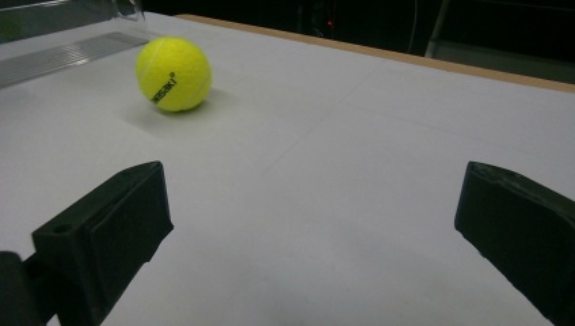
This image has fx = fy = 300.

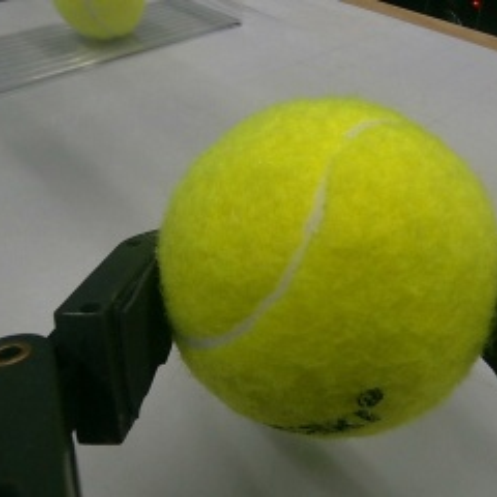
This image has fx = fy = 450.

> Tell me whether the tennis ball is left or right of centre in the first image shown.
left
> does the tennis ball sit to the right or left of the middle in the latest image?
right
